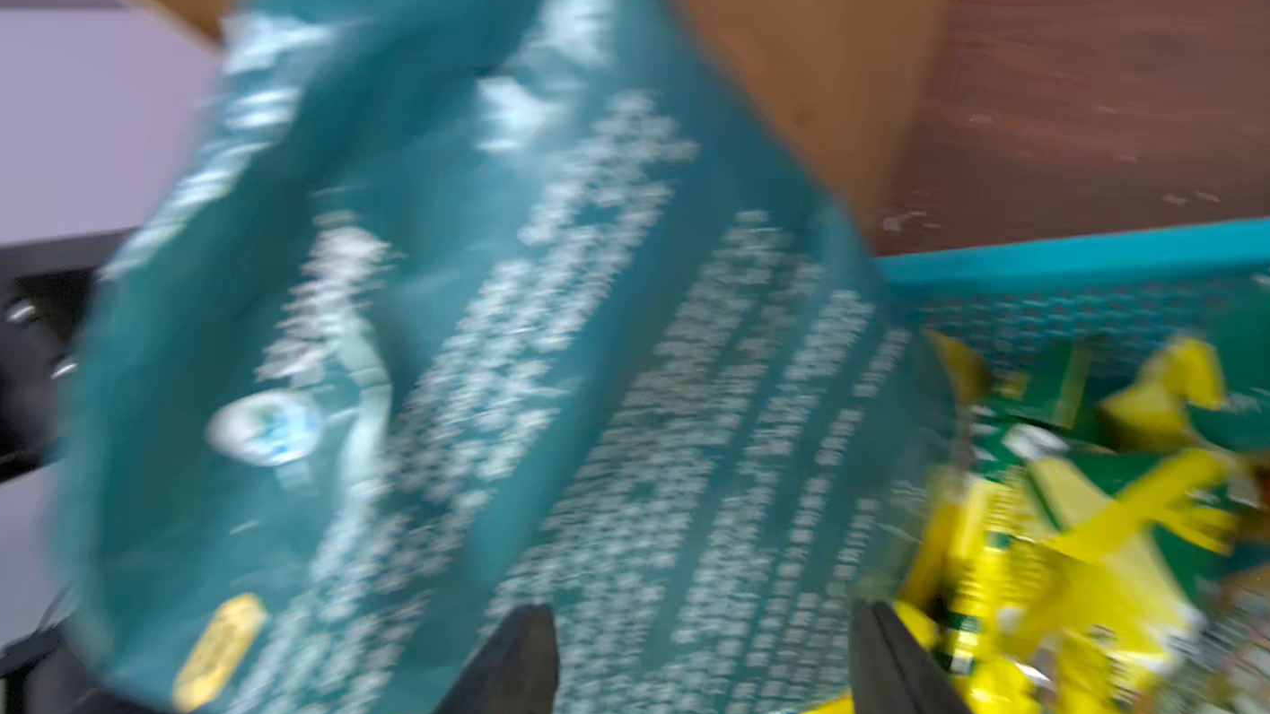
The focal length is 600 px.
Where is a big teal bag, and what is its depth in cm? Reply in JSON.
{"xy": [501, 346], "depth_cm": 14.0}
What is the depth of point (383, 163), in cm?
12.3
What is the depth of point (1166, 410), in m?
0.215
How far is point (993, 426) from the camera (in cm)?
24.7
